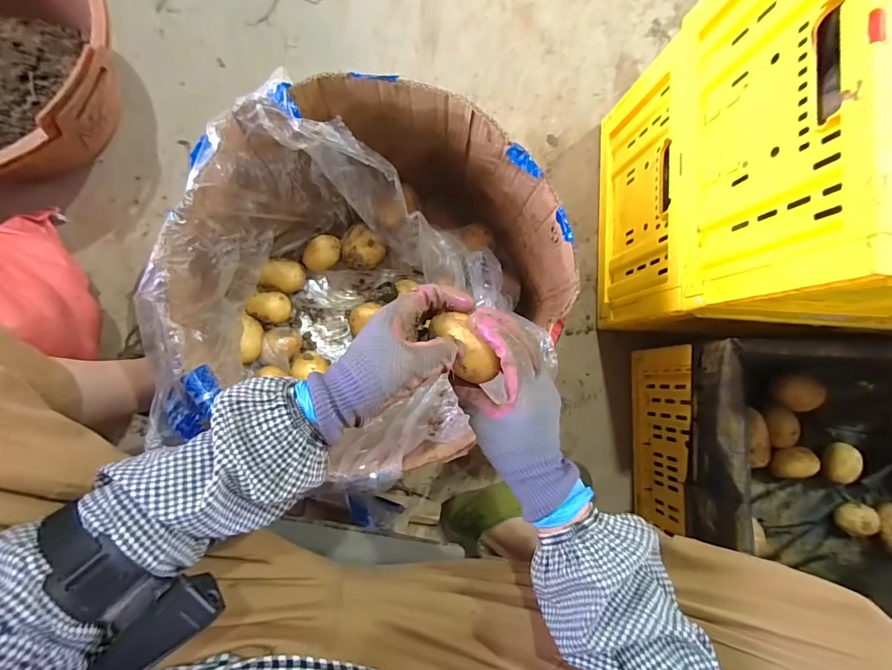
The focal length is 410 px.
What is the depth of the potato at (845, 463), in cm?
74.2
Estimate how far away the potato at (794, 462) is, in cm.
72.6
